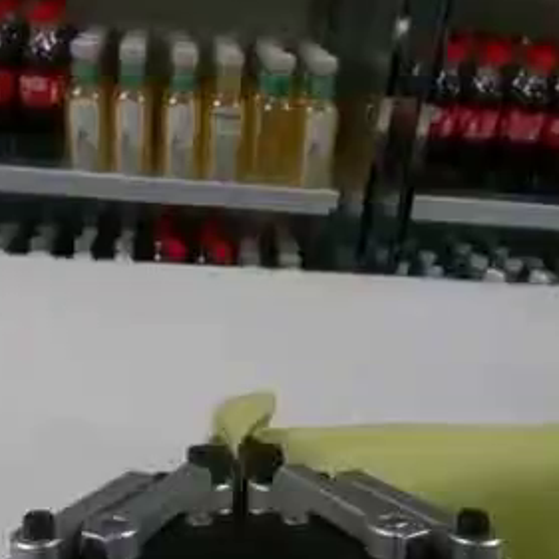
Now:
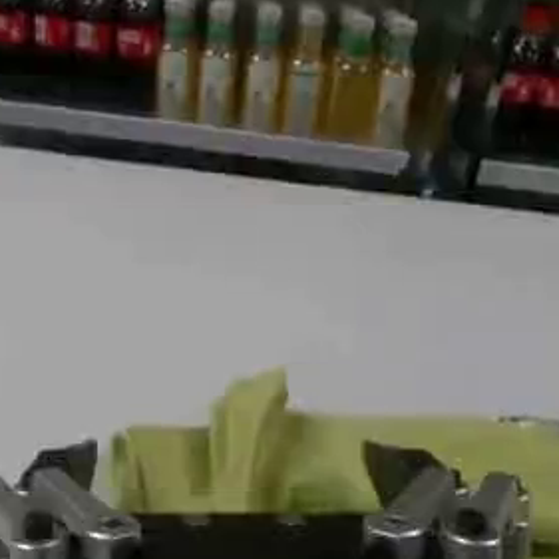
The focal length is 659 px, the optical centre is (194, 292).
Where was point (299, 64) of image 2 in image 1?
[218, 106]
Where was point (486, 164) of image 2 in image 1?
[417, 199]
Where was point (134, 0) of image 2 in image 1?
[36, 44]
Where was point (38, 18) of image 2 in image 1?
out of view
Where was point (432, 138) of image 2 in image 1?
[361, 176]
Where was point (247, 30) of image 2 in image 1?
[162, 73]
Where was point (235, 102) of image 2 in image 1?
[153, 148]
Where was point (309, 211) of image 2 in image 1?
[257, 312]
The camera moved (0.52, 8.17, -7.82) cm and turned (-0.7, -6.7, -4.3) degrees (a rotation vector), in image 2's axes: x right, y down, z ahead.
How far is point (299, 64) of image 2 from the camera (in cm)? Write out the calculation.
Same point in image 1: (218, 106)
Lens distortion: small
Without the rotation = (218, 106) rotated by (0.7, 6.7, 4.3) degrees = (311, 100)
Disparity in y = 100 - 64 = 36 px
Pixels from centre = 100 - 292 = -192 px
Depth = (focal length * move down - pixels from centre * move ahead) / disparity = (659 * 8.17 - (-192) * (-7.82)) / 36 = (5384.03 - 1501.44) / 36 = 3882.59 / 36 = 107.8 cm
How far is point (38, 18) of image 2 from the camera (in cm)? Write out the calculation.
Same point in image 1: out of view, so can't triangulate
Depth by eye ~ 106.4 cm
